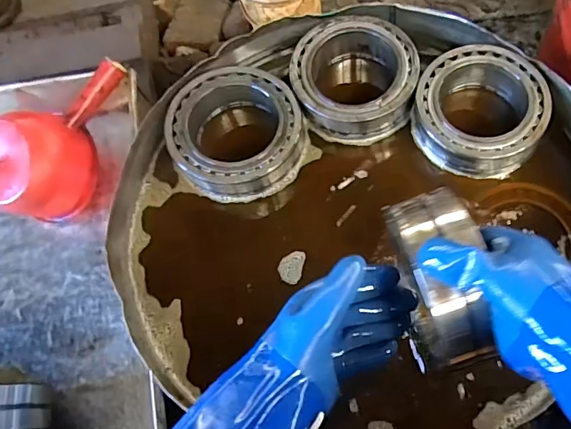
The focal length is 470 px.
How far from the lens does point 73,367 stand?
755 mm

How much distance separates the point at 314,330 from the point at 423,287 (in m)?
0.092

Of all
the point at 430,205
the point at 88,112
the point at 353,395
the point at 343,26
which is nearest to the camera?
the point at 430,205

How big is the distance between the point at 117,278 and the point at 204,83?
0.252 metres

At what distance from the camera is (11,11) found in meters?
0.996

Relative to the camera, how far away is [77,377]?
0.752 meters

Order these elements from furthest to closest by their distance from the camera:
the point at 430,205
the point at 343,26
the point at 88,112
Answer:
the point at 88,112 → the point at 343,26 → the point at 430,205

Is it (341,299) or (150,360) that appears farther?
(150,360)

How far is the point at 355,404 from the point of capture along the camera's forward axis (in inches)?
18.59

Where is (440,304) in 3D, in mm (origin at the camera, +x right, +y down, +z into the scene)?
(123, 71, 351)

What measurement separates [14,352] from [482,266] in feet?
2.377

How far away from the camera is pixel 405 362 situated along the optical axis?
48.0 cm

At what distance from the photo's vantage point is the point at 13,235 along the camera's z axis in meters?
0.839

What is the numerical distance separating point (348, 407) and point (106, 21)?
95.5 centimetres

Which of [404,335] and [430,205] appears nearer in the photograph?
[430,205]

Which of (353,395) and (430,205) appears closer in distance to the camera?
(430,205)

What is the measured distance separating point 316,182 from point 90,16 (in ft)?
2.262

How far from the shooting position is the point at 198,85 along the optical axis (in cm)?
61.1

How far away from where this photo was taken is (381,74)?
2.100 ft

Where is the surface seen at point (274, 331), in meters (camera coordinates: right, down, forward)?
(-0.005, 0.089, 0.359)

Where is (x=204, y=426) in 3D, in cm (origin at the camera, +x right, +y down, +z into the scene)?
(-4.9, 13.8, 31.4)

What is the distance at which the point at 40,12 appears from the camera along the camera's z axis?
1.020 m

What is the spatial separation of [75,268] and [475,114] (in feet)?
2.126
